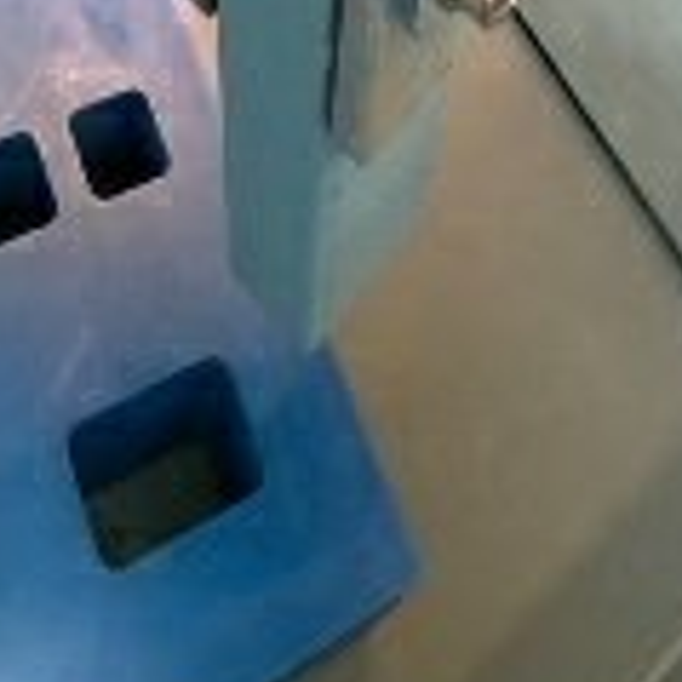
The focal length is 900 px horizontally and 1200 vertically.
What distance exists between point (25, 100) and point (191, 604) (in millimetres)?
111

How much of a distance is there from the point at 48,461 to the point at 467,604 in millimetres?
130

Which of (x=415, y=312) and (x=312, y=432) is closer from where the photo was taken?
(x=312, y=432)

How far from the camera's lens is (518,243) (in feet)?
1.058

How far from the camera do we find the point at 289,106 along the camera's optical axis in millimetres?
150

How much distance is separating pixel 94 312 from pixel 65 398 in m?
0.018

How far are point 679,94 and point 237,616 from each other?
0.223 metres

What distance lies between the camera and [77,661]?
7.76 inches

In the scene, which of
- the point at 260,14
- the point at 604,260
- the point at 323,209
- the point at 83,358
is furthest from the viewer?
the point at 604,260

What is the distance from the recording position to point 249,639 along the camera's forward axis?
0.209m

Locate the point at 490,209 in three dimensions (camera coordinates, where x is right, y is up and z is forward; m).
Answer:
(0.052, 0.036, 0.324)

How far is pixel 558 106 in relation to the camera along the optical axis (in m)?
0.347

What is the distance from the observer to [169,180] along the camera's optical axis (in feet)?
0.785

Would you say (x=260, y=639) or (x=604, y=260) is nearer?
(x=260, y=639)

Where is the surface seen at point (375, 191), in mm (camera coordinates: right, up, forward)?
(6, 22, 177)

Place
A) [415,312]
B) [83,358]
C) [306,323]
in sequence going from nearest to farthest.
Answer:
[306,323] → [83,358] → [415,312]

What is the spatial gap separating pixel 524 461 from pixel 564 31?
0.431 ft

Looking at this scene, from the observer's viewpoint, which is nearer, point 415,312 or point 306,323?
point 306,323

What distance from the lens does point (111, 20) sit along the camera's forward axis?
251mm

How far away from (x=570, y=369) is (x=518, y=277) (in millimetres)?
29

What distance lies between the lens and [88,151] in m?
0.253

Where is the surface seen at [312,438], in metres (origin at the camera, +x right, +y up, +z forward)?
(-0.008, -0.018, 0.227)

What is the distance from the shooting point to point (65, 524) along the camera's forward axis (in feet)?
0.673
